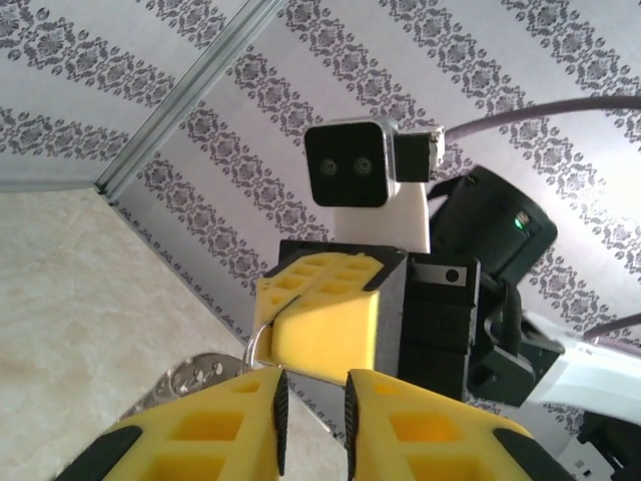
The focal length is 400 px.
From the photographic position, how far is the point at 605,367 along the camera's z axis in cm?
30.3

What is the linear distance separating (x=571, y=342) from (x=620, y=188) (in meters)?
0.504

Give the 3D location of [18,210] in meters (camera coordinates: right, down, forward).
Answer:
(-0.391, -0.044, 0.516)

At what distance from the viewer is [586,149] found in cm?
65.5

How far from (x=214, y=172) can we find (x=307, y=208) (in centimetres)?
19.2

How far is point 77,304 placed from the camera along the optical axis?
18.94 inches

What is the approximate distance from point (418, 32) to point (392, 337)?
2.157 ft

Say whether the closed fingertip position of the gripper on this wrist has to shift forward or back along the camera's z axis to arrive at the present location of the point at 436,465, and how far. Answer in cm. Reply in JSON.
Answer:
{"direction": "back", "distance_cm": 3.5}

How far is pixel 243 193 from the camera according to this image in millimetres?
751

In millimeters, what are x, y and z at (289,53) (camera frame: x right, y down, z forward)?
(-42, -338, 697)

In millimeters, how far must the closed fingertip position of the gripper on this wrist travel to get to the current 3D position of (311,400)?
753

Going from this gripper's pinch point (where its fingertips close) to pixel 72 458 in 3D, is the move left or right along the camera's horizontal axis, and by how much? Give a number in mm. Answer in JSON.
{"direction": "left", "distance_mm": 218}

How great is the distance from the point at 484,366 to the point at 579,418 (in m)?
0.649

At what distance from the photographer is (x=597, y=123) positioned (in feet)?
2.118

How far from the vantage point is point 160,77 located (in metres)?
0.655

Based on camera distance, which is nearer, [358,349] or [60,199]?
[358,349]

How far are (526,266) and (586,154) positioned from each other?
1.754 feet

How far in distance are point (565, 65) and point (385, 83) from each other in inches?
11.49

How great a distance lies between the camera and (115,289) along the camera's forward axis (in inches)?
21.77

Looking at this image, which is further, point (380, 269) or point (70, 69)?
point (70, 69)

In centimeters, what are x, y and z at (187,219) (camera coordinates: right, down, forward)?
(-24.8, -4.7, 77.5)

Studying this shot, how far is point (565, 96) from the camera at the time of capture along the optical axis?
645mm

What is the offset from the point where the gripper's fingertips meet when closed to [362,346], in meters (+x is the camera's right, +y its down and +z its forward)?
(0.016, 0.000, 0.040)

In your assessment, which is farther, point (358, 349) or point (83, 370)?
point (83, 370)

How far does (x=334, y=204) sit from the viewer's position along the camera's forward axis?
0.664 ft

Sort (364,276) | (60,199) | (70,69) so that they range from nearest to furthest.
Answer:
(364,276) < (70,69) < (60,199)

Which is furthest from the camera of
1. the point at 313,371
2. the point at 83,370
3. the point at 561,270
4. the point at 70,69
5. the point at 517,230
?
the point at 561,270
